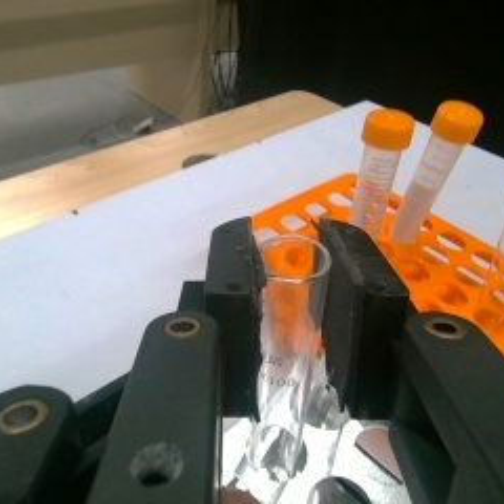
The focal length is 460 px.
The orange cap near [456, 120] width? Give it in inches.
Around 0.8 inches
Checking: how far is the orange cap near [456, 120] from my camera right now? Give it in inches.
Around 8.2 inches
